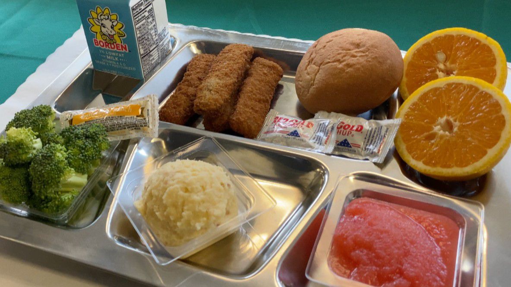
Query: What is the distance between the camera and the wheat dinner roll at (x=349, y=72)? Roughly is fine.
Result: 41 centimeters
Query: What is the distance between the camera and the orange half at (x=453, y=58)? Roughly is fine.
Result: 42 centimeters
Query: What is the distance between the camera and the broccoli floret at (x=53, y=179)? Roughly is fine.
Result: 37 centimeters
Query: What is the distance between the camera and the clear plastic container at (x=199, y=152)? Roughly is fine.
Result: 41 centimeters
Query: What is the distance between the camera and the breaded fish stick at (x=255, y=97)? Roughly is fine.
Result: 45 centimeters
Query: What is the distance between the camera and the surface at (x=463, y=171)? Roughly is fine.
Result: 36 centimeters
